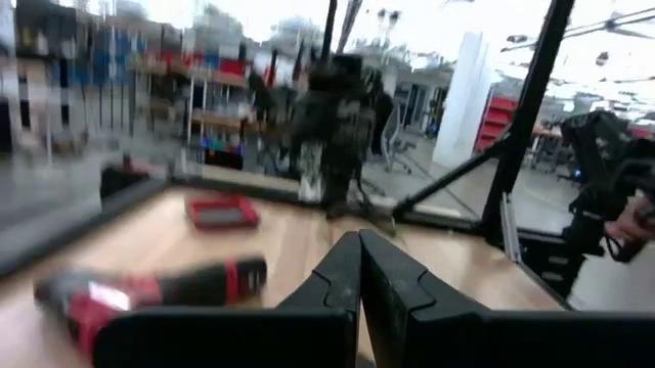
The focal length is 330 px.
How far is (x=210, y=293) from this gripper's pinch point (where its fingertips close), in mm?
298

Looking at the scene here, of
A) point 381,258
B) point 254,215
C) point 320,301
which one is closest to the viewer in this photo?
point 320,301

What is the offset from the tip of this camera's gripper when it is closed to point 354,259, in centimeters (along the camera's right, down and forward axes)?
(-0.4, -0.1, -2.9)

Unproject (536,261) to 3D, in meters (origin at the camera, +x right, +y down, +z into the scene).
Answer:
(0.490, 0.176, 0.776)

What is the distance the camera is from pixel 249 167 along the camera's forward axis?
92.17 inches

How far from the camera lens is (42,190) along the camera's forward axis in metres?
2.50

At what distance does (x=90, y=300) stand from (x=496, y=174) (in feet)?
2.46

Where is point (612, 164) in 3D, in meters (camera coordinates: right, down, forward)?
(0.599, -0.048, 0.694)

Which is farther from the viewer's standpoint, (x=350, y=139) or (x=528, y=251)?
(x=528, y=251)

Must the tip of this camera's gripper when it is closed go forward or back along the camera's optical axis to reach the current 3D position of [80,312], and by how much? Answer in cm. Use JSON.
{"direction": "forward", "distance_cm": 16.1}

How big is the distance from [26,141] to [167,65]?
1946 millimetres

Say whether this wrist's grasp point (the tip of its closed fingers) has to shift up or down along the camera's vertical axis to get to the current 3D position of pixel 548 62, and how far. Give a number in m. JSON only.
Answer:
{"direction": "up", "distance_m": 0.262}

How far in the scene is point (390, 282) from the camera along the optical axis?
0.238 ft

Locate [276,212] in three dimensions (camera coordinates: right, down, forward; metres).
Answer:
(-0.111, 0.054, 0.703)

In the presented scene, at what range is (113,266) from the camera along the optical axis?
422 mm

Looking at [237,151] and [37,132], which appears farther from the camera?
[37,132]

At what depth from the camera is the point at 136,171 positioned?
2.05 metres

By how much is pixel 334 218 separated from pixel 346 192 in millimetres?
67

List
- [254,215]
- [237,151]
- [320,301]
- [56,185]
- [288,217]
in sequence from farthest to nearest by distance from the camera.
[56,185] > [237,151] > [288,217] > [254,215] > [320,301]

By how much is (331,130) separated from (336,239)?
21.8cm

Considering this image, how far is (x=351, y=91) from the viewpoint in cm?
50.8

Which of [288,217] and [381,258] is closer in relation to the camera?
[381,258]

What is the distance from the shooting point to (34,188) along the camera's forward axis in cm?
251.3

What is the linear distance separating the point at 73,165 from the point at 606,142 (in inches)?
154.26

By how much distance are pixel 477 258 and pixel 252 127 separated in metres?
1.81

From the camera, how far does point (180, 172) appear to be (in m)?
0.79

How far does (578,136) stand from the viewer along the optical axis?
755 millimetres
